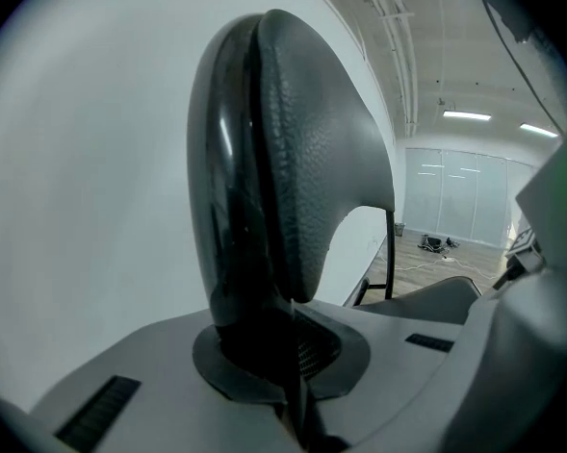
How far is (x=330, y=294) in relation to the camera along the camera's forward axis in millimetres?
777

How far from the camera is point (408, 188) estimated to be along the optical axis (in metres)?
3.27

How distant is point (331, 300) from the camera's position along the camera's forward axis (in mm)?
799

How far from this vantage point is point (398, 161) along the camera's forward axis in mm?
2956

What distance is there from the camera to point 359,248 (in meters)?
1.00

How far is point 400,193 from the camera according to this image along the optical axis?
3.10 m

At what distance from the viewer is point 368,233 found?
1114mm

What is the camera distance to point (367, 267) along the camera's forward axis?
4.384ft
